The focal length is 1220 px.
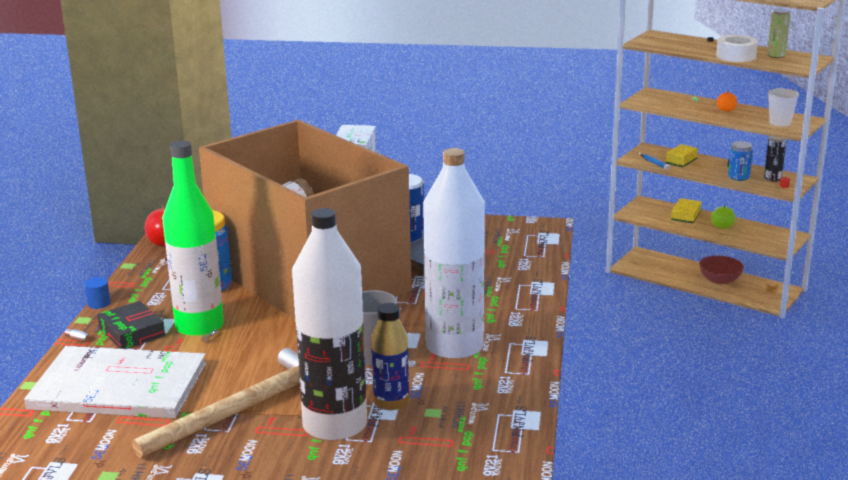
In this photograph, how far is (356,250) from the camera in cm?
190.2

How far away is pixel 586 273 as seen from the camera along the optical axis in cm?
397.3

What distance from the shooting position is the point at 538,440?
63.68 inches

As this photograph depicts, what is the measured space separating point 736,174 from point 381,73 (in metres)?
2.662

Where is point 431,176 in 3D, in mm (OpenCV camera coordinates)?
(29, -248, 4752)

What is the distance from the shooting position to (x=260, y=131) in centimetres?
207.3

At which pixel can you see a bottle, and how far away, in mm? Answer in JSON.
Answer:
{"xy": [330, 333], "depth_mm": 1555}

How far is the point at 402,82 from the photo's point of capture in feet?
19.159

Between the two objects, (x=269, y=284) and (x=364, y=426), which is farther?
(x=269, y=284)

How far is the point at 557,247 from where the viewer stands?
2154 mm

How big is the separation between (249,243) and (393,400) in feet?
1.421

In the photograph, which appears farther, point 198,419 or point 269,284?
point 269,284

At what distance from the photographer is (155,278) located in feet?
6.782

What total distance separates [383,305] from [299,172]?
22.29 inches

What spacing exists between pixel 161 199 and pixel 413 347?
8.086 ft

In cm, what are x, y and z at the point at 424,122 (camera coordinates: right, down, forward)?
(0.2, -51.3, 532.0)

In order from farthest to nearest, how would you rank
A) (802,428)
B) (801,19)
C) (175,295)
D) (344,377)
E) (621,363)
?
1. (801,19)
2. (621,363)
3. (802,428)
4. (175,295)
5. (344,377)

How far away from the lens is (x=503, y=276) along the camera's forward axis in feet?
6.741
